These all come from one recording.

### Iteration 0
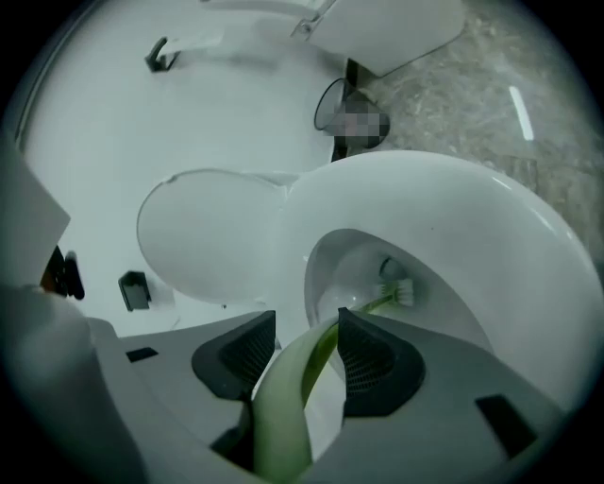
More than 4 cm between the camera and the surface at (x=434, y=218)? Yep
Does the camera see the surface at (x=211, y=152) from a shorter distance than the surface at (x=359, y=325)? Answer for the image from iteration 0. Nope
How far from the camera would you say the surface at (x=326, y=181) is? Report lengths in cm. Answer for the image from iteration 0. It's 17.5 cm away.

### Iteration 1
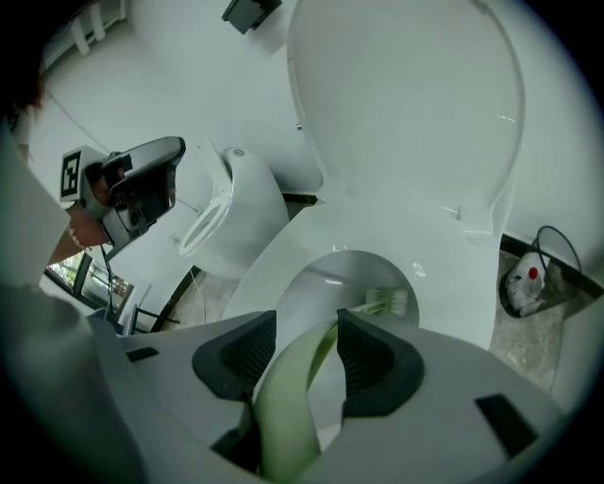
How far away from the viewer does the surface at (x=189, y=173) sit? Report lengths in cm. About 96.6 cm.
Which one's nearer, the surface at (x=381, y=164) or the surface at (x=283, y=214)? That would be the surface at (x=381, y=164).
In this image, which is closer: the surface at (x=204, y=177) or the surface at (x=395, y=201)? The surface at (x=395, y=201) is nearer the lens.
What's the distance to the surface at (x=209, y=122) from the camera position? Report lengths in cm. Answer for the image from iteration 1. Approximately 82.5 cm.
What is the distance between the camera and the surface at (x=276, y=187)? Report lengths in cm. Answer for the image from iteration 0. About 31.2 cm.
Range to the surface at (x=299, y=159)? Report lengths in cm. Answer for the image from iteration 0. Close to 63.8 cm.
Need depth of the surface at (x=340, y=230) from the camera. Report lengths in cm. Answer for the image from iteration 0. The surface at (x=340, y=230) sits about 19.3 cm away.
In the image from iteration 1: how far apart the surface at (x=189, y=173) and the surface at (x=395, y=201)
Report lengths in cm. Looks like 143.9 cm.
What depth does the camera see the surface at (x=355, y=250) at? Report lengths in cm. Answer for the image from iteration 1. 23.0 cm.
